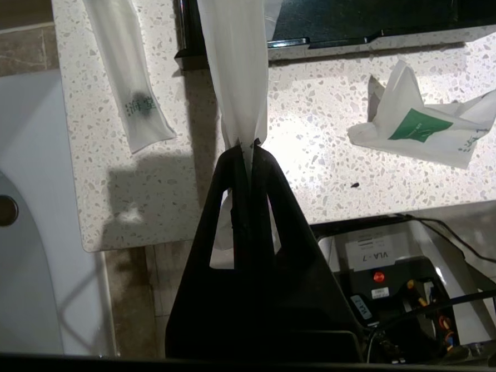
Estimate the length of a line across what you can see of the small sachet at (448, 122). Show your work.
Physical size ≈ 7.1 cm
Edge pixels: (379, 103), (487, 133)
Size in pixels = √((487 - 379)² + (133 - 103)²) = 112 px
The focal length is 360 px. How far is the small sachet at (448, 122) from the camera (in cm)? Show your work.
Distance from the camera = focal length · physical size / size in pixels = 360 · 7.1 / 112 = 22.8 cm
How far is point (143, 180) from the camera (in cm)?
27.7
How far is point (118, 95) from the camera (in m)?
0.26
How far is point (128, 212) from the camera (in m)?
0.28
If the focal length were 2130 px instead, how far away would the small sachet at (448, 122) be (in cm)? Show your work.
Distance from the camera = focal length · physical size / size in pixels = 2130 · 7.1 / 112 = 135.0 cm
